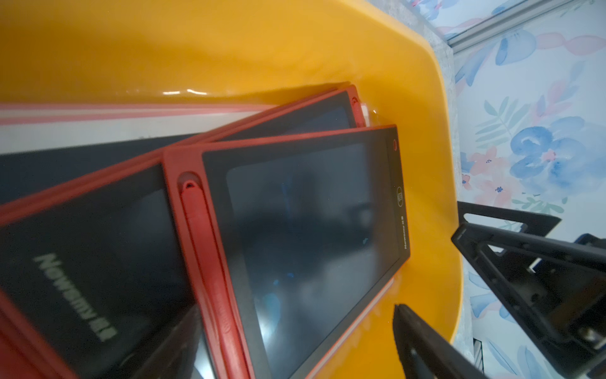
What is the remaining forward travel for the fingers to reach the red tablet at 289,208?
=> about 4.9 centimetres
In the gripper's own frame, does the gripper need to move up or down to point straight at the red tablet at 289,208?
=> up
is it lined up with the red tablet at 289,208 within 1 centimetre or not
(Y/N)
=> N
